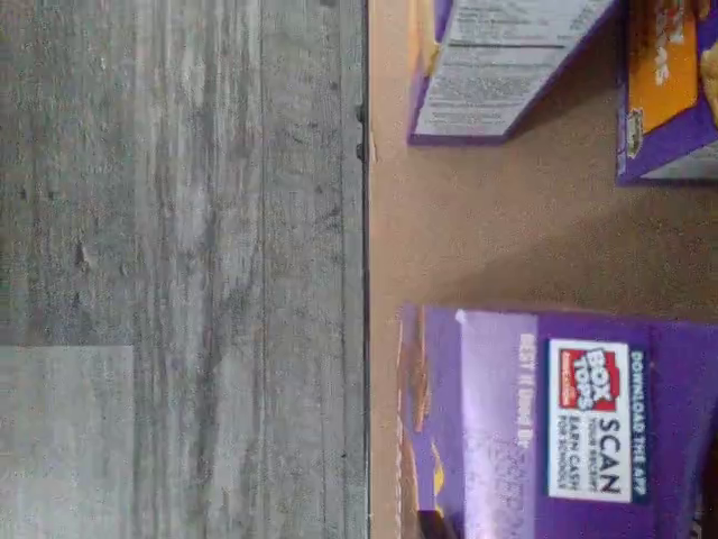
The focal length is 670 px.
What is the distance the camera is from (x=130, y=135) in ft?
1.33

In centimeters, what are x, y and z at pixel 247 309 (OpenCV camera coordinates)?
(-7.2, 1.6, 40.3)

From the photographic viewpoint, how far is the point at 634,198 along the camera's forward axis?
0.34 m

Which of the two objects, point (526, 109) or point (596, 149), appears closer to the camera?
point (526, 109)

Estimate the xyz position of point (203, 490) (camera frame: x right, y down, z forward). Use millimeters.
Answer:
(-97, 122, 398)

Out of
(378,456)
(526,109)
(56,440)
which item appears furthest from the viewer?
(56,440)

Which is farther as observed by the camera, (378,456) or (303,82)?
(303,82)

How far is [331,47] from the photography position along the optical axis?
40.9cm

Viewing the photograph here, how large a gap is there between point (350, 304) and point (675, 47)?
8.53 inches

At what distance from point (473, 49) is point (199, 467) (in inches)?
11.45

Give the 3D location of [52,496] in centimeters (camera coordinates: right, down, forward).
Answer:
(-18.4, 12.5, 39.6)

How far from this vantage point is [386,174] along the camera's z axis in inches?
13.30

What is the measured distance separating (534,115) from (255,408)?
0.742 feet

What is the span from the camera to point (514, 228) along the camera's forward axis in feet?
1.10

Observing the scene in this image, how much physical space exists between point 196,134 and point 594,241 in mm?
235

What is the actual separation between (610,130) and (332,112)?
161 mm

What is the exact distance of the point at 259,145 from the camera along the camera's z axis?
15.99 inches

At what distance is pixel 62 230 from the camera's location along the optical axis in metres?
0.40

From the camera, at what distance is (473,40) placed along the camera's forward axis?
0.21m

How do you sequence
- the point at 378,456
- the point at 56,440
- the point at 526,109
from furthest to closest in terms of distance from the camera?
the point at 56,440 > the point at 378,456 > the point at 526,109

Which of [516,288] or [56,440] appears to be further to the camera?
[56,440]

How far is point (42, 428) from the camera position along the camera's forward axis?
397mm
